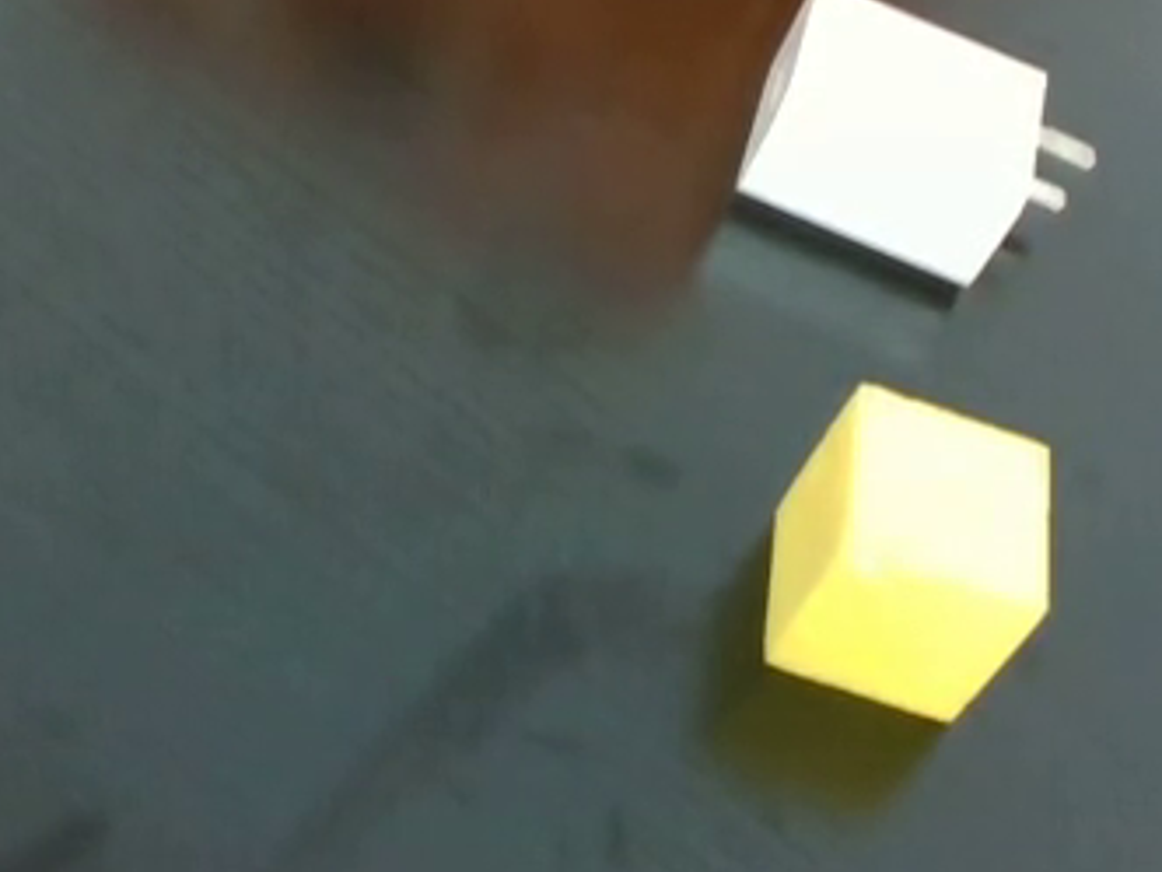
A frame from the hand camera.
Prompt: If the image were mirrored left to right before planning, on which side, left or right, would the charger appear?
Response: left

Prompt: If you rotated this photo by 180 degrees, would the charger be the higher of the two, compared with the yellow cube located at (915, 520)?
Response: no

